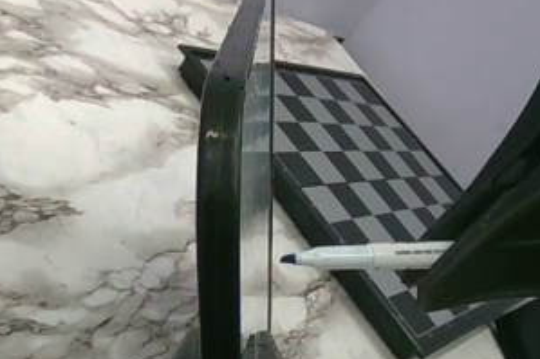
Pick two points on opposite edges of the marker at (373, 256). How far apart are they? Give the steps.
True span ≈ 6.1 cm
Endpoints: (280, 261), (441, 254)
Apparent span = √((441 − 280)² + (261 − 254)²) = 161 px
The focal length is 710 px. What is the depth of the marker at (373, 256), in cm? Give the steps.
Distance from the camera = focal length × true span ÷ apparent span = 710 × 6.1 ÷ 161 = 26.9 cm
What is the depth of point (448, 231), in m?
0.268
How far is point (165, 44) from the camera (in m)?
0.615
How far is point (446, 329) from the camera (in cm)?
53.6
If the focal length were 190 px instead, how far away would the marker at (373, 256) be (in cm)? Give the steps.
Distance from the camera = focal length × true span ÷ apparent span = 190 × 6.1 ÷ 161 = 7.2 cm
